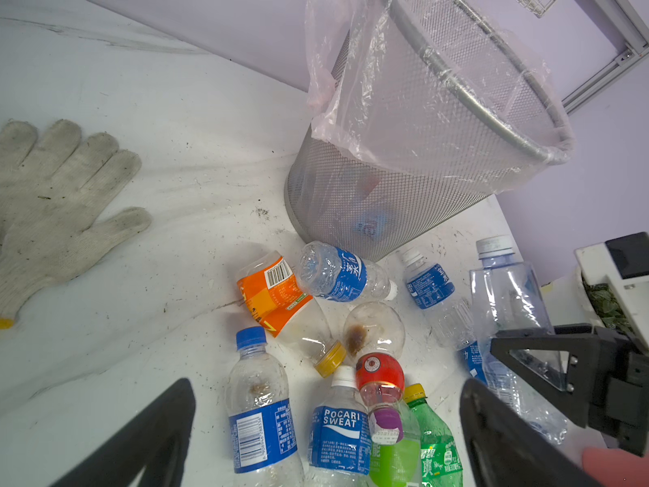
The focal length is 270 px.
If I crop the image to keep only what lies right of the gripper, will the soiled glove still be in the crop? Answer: No
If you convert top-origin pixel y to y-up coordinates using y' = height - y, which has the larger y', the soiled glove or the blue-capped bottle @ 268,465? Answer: The soiled glove
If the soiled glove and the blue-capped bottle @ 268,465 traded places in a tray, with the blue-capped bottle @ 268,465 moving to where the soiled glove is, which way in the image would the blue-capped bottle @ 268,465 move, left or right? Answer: Left
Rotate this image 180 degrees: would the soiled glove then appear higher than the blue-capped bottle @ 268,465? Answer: No
